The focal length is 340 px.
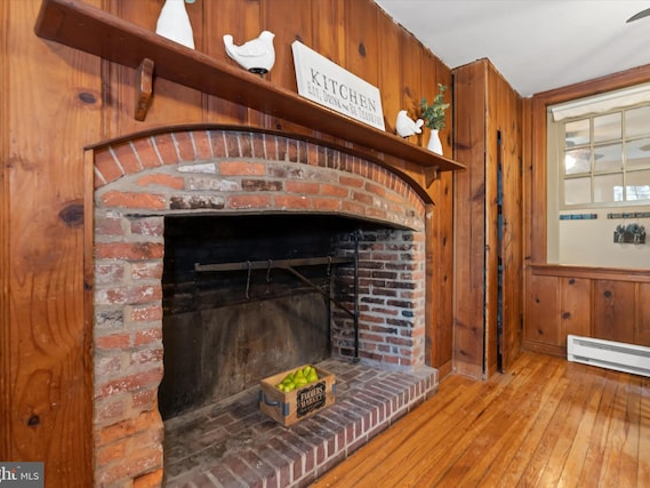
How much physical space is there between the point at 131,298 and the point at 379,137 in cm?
127

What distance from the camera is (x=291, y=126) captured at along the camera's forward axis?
1438mm

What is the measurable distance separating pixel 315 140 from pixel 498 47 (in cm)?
182

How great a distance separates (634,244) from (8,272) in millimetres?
4015

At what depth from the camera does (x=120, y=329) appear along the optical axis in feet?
3.46

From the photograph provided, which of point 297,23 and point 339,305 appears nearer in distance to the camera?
point 297,23

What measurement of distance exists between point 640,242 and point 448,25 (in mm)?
2450

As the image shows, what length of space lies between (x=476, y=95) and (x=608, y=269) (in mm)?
1847

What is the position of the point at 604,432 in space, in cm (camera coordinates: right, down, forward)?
(156, 105, 190)

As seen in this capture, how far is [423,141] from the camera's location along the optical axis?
230 cm

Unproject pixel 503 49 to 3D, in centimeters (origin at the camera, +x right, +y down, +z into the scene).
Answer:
(128, -139, 245)

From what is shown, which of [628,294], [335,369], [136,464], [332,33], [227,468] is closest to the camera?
[136,464]

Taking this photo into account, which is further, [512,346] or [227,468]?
[512,346]

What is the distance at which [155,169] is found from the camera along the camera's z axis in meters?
1.11

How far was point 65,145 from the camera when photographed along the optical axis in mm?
940

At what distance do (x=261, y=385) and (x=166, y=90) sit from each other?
56.2 inches

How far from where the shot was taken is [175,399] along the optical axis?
171 cm

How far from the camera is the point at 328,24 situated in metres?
1.66

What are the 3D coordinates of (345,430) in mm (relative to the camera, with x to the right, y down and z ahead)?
(100, 907, 1671)

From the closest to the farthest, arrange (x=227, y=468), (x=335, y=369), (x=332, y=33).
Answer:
(x=227, y=468)
(x=332, y=33)
(x=335, y=369)

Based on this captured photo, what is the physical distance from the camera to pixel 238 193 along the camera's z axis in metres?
1.29

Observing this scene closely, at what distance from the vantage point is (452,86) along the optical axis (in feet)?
8.94

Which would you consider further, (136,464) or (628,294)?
(628,294)
